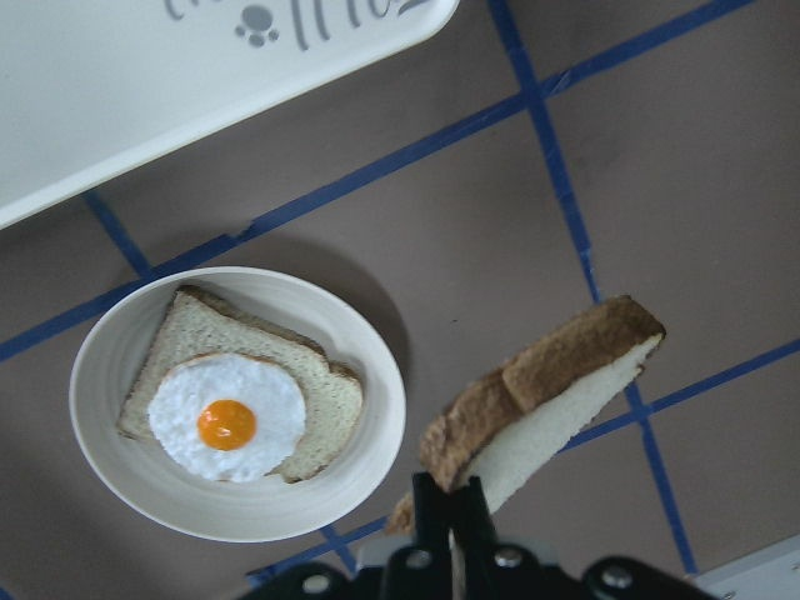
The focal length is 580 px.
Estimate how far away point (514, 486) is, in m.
0.190
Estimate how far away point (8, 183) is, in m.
0.308
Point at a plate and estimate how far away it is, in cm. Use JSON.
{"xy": [351, 474], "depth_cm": 39.5}
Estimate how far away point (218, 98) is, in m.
0.302
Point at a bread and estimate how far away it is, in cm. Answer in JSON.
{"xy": [550, 400], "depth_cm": 14.6}
